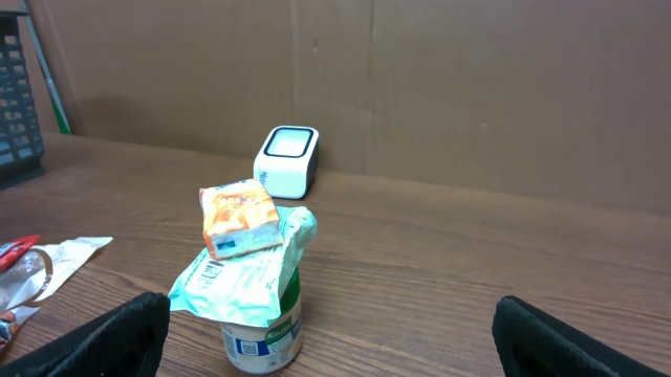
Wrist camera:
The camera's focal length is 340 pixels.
1. Where in 3D space is the cup, relative to the camera? Use the camera axes x right, y forward, z up and give the answer in millimeters.
(-52, 251, -110)
2. Suppose the camera sits at the origin with axes x right, y forward, z up. Where, in millimeters, is the orange packet?
(-67, 245, -23)
